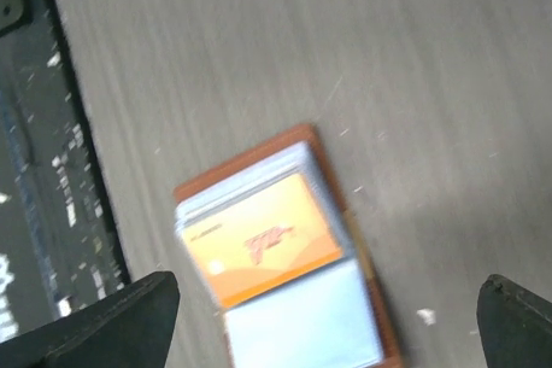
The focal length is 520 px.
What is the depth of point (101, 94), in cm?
35.9
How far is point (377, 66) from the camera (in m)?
0.299
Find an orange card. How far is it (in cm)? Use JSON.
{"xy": [263, 240], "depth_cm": 30.4}
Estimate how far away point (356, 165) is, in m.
0.306
